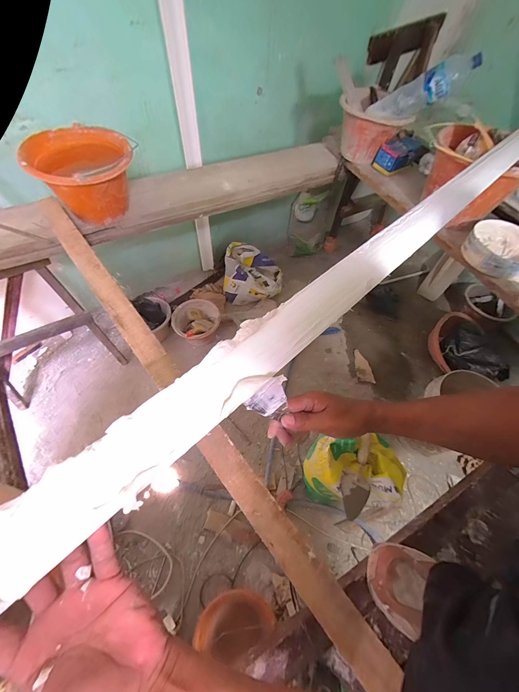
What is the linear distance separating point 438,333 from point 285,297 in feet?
3.116

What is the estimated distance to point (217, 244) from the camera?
185.8 cm

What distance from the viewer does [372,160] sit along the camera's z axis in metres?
1.045

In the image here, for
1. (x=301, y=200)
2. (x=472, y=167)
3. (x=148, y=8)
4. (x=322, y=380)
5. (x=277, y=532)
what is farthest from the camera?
(x=301, y=200)

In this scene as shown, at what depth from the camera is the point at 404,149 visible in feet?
3.238

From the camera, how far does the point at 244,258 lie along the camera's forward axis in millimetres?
1560

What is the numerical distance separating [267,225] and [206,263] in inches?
19.29

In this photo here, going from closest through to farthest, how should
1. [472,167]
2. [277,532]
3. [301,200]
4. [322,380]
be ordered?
[277,532], [472,167], [322,380], [301,200]

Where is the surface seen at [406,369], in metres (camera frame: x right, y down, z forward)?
(0.820, 0.133, 1.525)

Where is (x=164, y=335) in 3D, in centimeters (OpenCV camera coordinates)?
(-49.6, -5.6, 142.9)

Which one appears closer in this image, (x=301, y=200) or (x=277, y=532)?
(x=277, y=532)

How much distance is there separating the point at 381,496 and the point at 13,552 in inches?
34.78

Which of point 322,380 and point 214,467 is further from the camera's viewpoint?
point 322,380

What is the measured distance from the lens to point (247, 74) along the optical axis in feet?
3.823

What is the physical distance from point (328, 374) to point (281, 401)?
117.9cm

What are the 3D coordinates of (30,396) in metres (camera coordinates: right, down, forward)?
(-1.112, 0.243, 1.325)

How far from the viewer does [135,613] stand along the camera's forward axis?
244 mm

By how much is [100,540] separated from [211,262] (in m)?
1.613

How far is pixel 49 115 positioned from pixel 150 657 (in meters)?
1.502

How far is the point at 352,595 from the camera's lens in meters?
0.441

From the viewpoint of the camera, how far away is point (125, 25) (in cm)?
86.1

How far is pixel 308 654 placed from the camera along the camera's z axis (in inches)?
15.57

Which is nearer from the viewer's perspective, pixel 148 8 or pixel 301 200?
pixel 148 8
